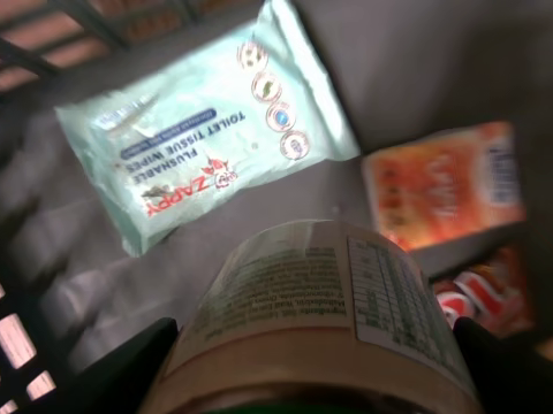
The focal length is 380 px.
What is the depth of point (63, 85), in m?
0.183
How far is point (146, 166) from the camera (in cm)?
17.7
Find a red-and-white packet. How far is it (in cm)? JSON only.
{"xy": [478, 292], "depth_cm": 20.8}
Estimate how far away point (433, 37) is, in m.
0.197
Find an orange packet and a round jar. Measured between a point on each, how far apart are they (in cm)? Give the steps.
Orange packet: pixel (442, 183), depth: about 18.6 cm
Round jar: pixel (317, 305), depth: about 6.9 cm
Difference in the image plane: about 7.2 cm
Depth difference = 18.6 - 6.9 = 11.7 cm
Total distance = sqrt(difference in the image plane^2 + depth difference^2) = sqrt(7.2^2 + 11.7^2) = 13.7 cm
